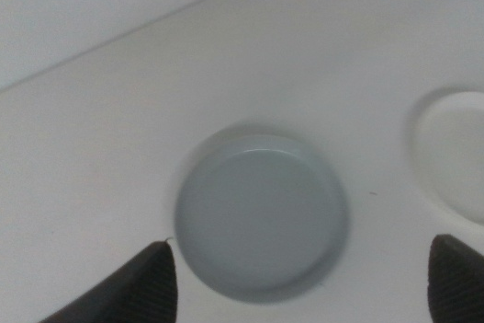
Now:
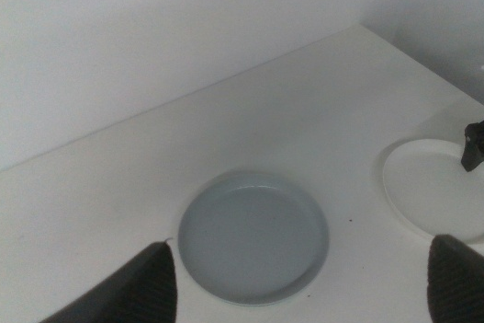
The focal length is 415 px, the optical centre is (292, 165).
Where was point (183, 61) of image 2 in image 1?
out of view
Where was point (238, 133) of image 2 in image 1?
[242, 74]
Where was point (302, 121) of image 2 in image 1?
[320, 60]
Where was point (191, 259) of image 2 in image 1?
[191, 241]
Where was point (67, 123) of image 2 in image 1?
[28, 59]
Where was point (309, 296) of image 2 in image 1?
[324, 286]
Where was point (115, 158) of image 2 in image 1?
[92, 104]
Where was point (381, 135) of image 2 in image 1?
[413, 82]
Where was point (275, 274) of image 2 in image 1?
[287, 261]
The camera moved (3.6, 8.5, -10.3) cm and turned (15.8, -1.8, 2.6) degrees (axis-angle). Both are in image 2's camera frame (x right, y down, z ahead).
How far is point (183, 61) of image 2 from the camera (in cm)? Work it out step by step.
Same point in image 1: out of view, so can't triangulate
Estimated depth ≈ 64.8 cm
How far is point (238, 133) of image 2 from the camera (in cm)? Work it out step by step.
Same point in image 1: (242, 74)
Lens distortion: small
Without the rotation = (242, 74) rotated by (-15.8, 1.8, -2.6) degrees = (255, 192)
Shift in y = 192 - 133 = 59 px
Pixels from centre = 192 - 165 = 27 px
Depth = (focal length × move down - pixels from centre × move ahead) / shift = (415 × 8.5 - 27 × (-10.3)) / 59 = (3527.5 - (-278.1)) / 59 = 3805.6 / 59 = 64.5 cm
